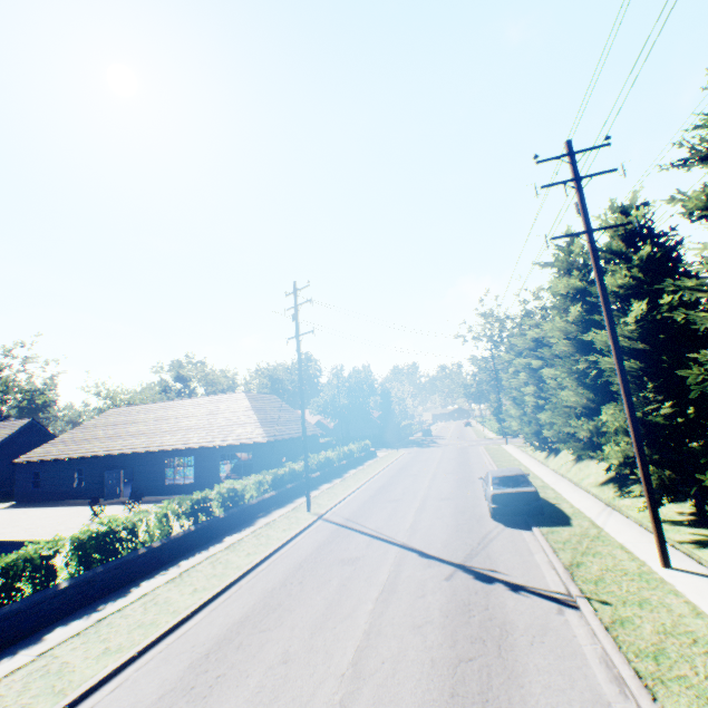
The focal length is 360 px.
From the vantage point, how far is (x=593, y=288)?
13577 mm

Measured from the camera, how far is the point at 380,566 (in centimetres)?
1050

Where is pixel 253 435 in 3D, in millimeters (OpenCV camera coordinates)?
(-7372, 6056, 26218)

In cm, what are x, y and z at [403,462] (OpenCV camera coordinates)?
(474, 1052, 3440)

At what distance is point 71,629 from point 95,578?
69.3 inches

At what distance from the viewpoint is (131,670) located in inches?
269

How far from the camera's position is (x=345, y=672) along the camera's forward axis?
6.20 meters

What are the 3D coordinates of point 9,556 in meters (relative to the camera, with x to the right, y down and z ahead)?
(-8.52, 5.04, 8.81)

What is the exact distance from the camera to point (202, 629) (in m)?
8.04

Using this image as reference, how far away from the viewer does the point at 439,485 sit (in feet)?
70.7

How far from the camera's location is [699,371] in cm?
764

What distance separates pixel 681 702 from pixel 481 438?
165 ft

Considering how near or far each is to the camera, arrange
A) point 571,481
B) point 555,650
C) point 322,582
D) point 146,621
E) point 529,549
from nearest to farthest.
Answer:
point 555,650 → point 146,621 → point 322,582 → point 529,549 → point 571,481

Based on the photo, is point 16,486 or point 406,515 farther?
point 16,486

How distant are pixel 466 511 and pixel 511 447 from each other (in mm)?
24775

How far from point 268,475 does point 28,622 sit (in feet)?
43.3

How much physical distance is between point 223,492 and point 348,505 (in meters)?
6.31

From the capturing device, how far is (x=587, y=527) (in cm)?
1187

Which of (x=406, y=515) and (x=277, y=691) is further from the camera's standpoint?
(x=406, y=515)

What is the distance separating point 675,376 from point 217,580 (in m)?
15.2

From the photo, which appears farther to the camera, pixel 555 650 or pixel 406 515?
pixel 406 515

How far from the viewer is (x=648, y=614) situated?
22.6 feet

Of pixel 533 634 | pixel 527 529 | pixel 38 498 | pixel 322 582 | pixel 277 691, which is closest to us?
pixel 277 691
